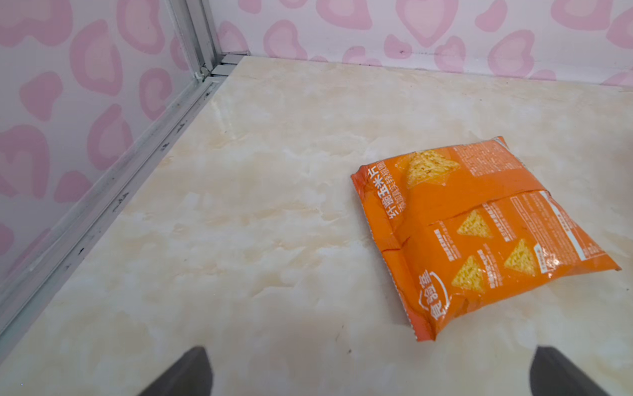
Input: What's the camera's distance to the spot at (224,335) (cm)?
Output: 21.2 cm, roughly.
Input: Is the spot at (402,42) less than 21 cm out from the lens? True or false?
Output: false
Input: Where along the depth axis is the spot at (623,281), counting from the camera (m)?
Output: Somewhere near 0.200 m.
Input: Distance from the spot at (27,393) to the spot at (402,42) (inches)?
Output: My estimate is 17.1 in.
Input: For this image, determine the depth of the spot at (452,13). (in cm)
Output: 37.2 cm.
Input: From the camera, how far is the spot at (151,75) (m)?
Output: Roughly 0.421 m from the viewpoint.
